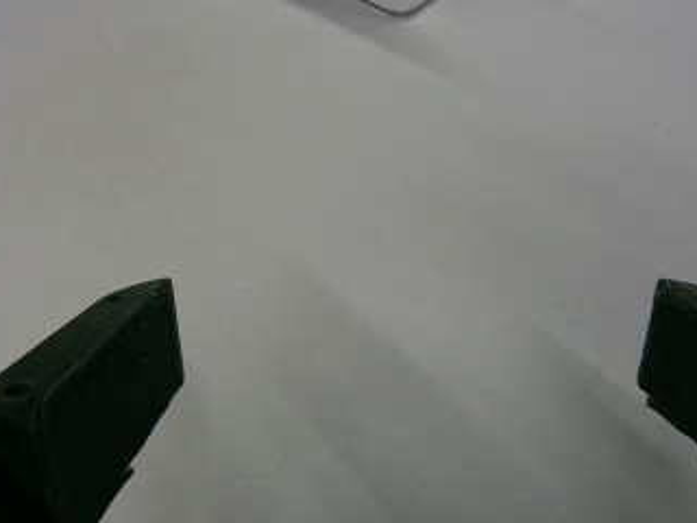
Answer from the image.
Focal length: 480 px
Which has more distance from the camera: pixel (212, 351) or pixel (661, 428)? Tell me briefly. pixel (212, 351)
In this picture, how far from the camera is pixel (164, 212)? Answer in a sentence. That's 6.3 inches.
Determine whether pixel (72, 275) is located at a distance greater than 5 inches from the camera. yes
